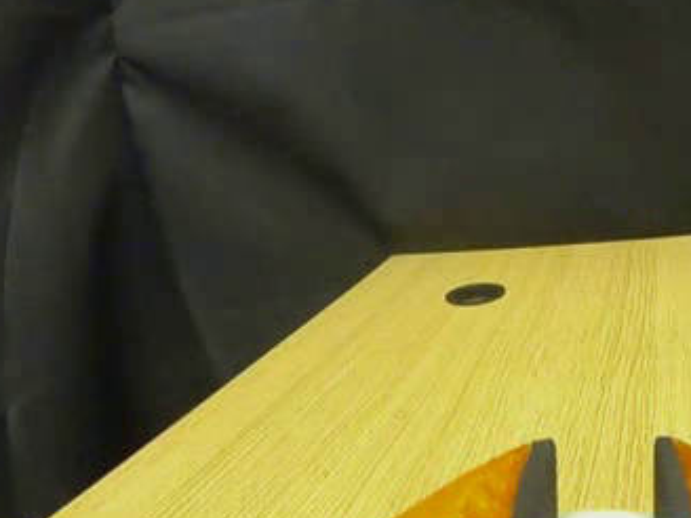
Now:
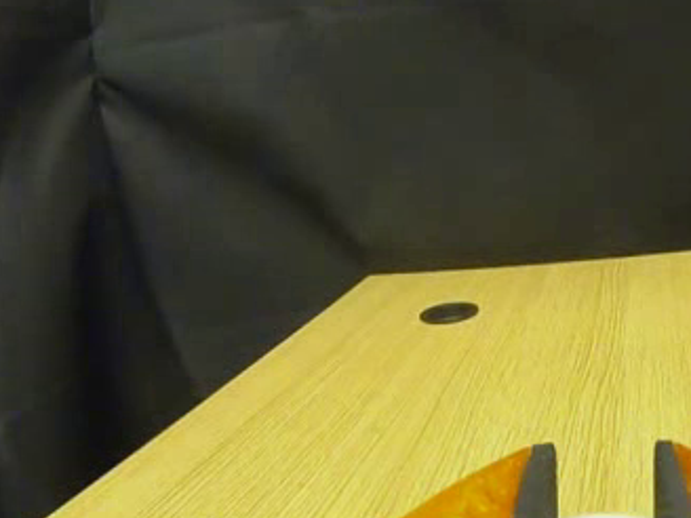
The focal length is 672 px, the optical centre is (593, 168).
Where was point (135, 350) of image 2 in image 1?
[154, 334]
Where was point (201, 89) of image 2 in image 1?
[223, 68]
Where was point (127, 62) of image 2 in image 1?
[148, 41]
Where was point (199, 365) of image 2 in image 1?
[220, 348]
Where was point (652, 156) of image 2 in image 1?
[682, 138]
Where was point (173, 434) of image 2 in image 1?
[194, 419]
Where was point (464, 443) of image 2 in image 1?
[492, 428]
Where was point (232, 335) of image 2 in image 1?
[254, 317]
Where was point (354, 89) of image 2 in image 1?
[380, 68]
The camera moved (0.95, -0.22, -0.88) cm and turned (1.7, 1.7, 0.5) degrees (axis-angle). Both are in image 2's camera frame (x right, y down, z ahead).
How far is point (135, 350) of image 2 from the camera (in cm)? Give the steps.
Match in image 1: (154, 334)
Lens distortion: too large to triangulate
Depth by eye ≈ 60.0 cm
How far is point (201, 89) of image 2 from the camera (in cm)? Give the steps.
Match in image 1: (223, 68)
Lens distortion: too large to triangulate
Depth by eye ≈ 62.0 cm
